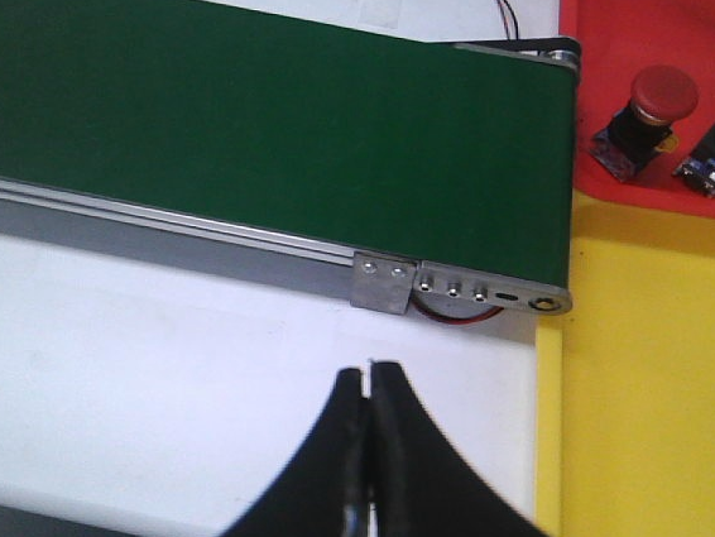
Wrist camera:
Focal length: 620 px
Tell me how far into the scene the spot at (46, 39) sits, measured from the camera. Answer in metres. The depth is 0.365 metres.
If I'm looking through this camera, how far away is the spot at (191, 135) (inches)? I'd estimate 13.5 inches.
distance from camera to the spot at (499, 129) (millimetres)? Approximately 355 millimetres.
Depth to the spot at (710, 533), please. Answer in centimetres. About 33.2 centimetres from the camera.
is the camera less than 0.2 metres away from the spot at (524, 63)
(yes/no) no
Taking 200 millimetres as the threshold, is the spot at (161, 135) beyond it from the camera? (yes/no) yes
